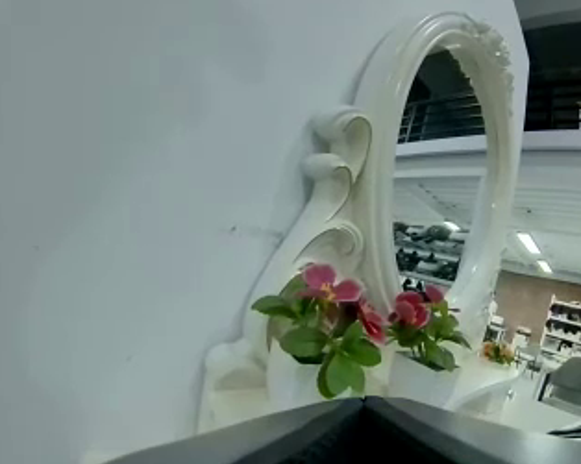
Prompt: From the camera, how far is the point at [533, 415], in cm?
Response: about 43.0 cm

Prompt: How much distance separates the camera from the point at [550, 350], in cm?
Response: about 403.8 cm

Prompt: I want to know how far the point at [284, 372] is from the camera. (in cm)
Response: about 22.2 cm

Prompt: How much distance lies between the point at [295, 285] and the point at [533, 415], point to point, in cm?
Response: about 72.8 cm

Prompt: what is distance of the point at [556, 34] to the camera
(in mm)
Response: about 2167 mm

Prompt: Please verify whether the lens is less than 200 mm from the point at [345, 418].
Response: yes

